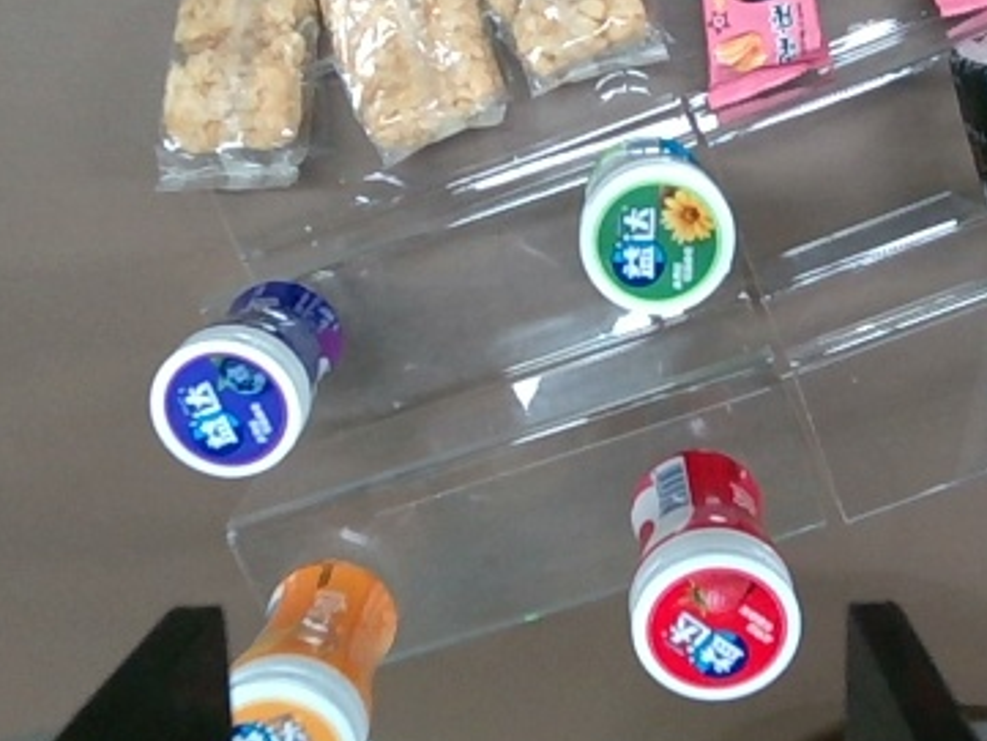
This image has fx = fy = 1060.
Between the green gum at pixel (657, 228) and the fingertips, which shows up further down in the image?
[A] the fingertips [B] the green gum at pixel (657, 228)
[A] the fingertips
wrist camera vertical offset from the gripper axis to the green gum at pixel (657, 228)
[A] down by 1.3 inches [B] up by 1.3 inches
[B] up by 1.3 inches
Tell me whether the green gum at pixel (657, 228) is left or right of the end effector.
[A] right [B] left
[A] right
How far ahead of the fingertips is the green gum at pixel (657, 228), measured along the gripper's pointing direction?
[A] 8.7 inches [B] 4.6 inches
[A] 8.7 inches
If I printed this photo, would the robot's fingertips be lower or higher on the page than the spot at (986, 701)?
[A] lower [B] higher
[B] higher
